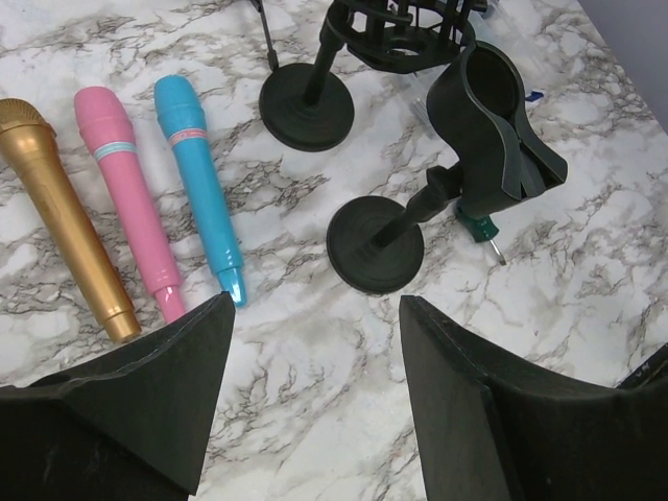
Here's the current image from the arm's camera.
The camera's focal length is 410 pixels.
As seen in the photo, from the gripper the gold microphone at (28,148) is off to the left.
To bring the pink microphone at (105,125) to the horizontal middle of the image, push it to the right.
